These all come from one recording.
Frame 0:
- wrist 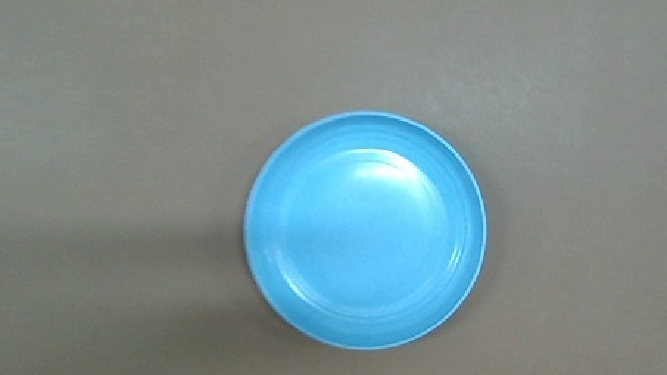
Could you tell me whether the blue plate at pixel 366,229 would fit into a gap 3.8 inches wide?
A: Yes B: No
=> B
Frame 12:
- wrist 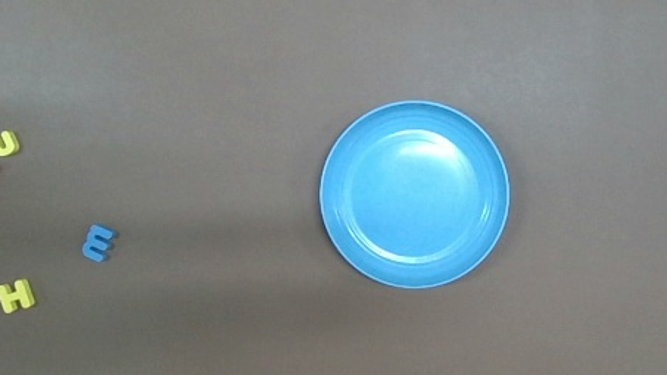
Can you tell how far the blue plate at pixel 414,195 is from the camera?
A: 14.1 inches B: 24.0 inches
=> B
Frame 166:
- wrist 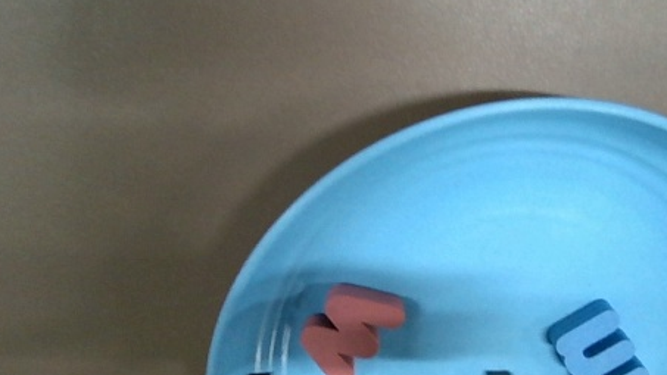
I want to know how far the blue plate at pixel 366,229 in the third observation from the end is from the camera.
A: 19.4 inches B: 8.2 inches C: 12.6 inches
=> A
